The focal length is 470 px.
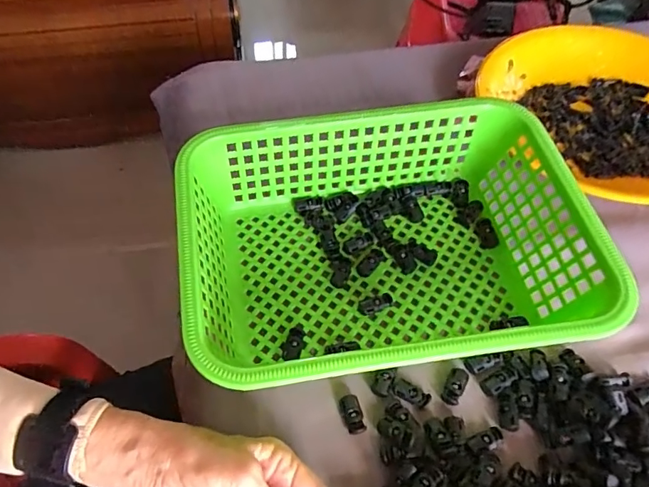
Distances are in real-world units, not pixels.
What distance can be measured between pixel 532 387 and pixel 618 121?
32.0 centimetres

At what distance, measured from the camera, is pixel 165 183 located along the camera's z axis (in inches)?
48.33

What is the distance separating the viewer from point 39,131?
41.02 inches

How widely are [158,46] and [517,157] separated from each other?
2.562 feet

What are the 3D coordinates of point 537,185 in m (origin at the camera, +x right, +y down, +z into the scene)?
(0.170, -0.045, 0.403)

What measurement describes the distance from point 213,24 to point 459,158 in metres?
0.685

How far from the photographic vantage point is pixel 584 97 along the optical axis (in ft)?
1.798

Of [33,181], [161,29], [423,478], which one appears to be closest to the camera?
[423,478]

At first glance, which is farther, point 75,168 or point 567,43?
point 75,168

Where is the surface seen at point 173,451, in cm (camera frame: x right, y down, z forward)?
(-9.1, 12.5, 26.3)

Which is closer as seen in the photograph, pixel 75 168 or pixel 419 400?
pixel 419 400

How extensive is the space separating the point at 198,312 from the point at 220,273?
77mm

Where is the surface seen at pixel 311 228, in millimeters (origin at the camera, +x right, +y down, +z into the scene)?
(-14, -12, 428)

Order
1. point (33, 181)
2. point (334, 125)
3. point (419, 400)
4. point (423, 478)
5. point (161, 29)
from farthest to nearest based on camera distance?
1. point (33, 181)
2. point (161, 29)
3. point (334, 125)
4. point (419, 400)
5. point (423, 478)

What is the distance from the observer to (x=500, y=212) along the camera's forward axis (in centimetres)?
43.6

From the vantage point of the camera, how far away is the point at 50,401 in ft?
0.901

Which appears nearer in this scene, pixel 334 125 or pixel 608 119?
pixel 334 125

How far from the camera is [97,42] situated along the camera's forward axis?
88.1cm

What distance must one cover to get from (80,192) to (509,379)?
1.170 m

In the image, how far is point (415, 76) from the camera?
2.015 ft

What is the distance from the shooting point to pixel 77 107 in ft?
3.303

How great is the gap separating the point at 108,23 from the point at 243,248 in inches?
27.16

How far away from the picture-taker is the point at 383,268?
41.1 cm
